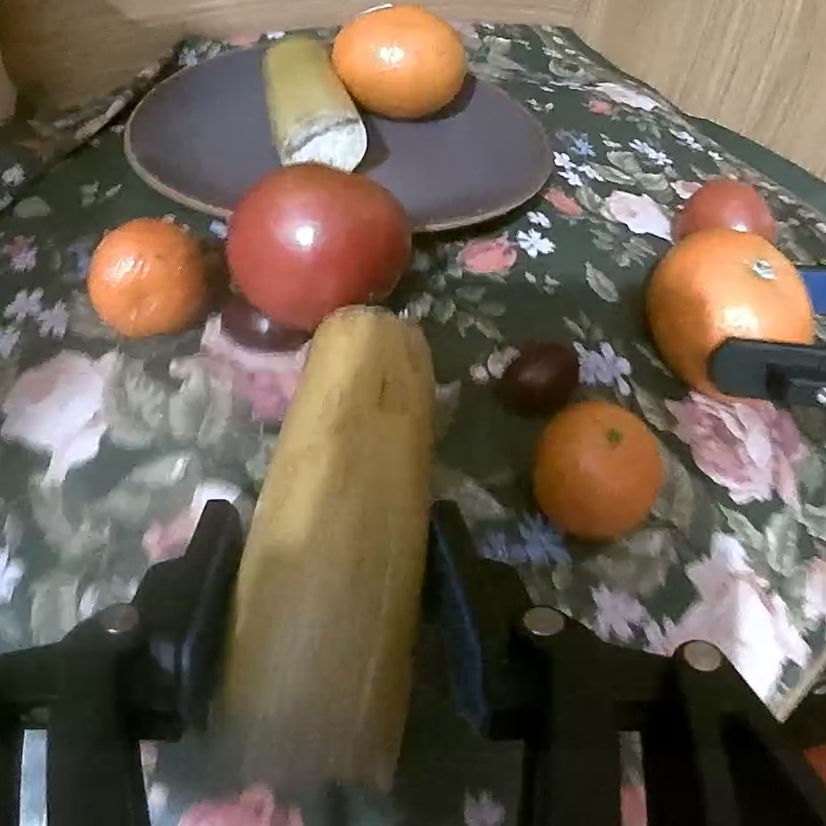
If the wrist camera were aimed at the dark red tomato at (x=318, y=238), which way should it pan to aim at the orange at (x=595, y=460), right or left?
right
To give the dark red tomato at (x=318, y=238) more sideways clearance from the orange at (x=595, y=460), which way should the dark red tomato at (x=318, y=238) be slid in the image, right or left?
left
